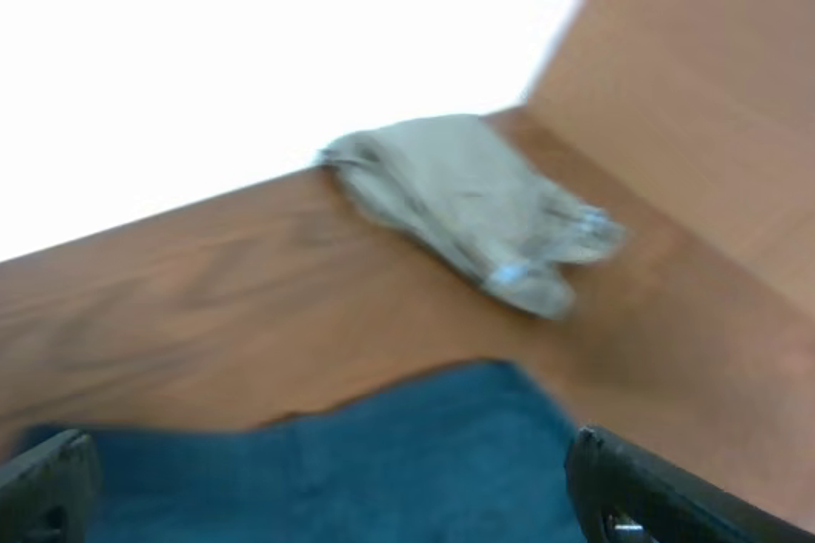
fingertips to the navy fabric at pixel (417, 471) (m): 0.297
